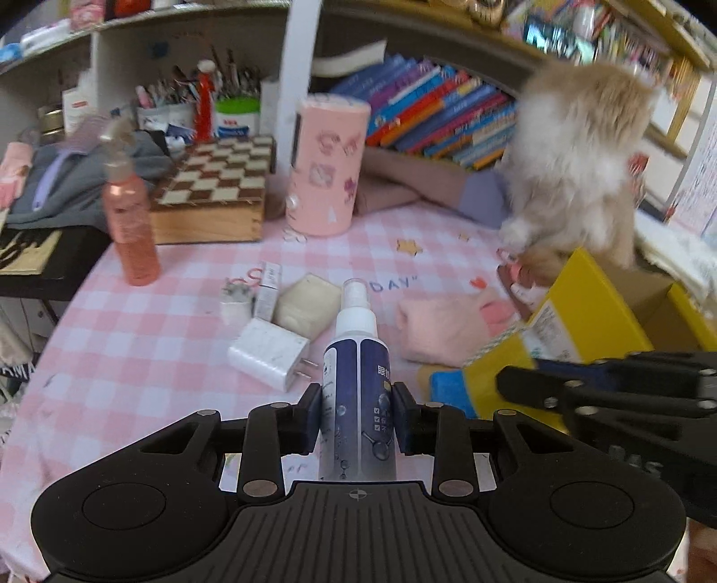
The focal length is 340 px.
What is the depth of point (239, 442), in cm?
8.9
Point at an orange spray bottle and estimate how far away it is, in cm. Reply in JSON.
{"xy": [130, 220], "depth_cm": 24.1}
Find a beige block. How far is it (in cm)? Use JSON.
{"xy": [309, 305], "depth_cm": 27.8}
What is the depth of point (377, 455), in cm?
11.5
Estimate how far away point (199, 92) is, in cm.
39.9
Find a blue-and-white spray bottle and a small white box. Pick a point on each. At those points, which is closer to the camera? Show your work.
Blue-and-white spray bottle: at (356, 395), depth ~ 13.0 cm
Small white box: at (268, 287), depth ~ 24.8 cm
Depths: 13.0 < 24.8
Answer: blue-and-white spray bottle
